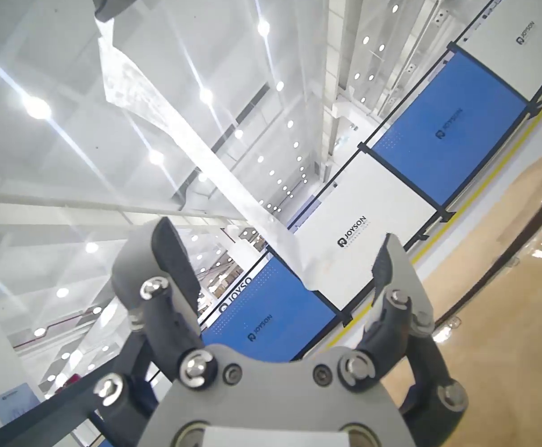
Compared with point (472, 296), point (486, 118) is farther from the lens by 1.73 meters.
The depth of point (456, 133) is 1.95 meters.
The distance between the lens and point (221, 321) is 2.42 meters.
